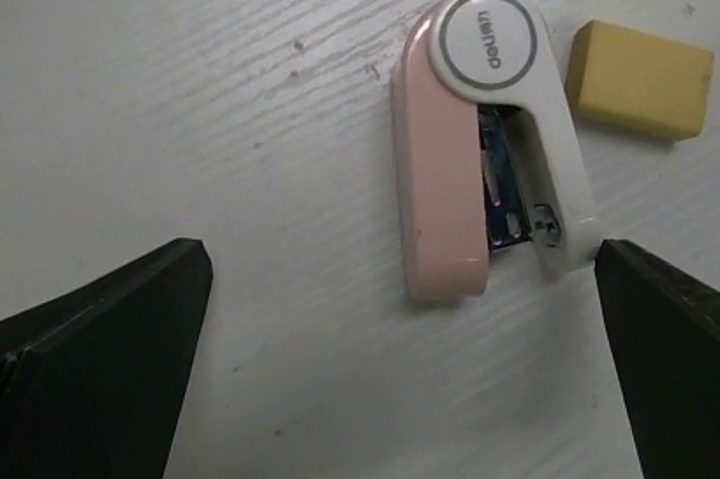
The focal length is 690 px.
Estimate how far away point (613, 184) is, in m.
0.17
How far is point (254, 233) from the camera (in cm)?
15.9
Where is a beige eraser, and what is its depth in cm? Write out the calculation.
Location: (639, 78)
Opposite edges: (568, 66), (708, 101)
Size in the image = sqrt((708 - 568)**2 + (101 - 66)**2) = 144 px
True size ~ 3.4 cm
Distance = focal length * true size / size in the image = 690 * 3.4 / 144 = 16.3 cm
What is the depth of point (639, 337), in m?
0.12
